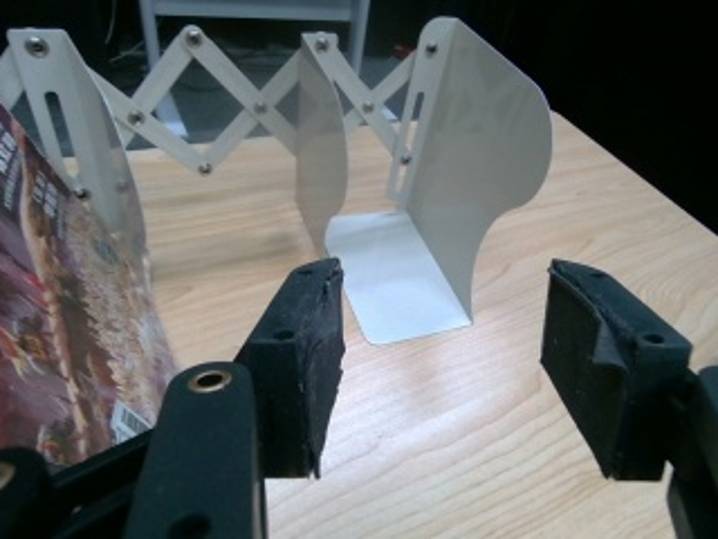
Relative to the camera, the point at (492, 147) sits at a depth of 31 cm.
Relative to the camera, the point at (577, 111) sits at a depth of 127 cm.
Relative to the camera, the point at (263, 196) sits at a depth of 43 cm.
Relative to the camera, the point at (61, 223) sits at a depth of 28 cm.
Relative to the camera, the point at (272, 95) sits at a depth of 33 cm.
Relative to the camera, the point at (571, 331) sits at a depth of 9 cm.
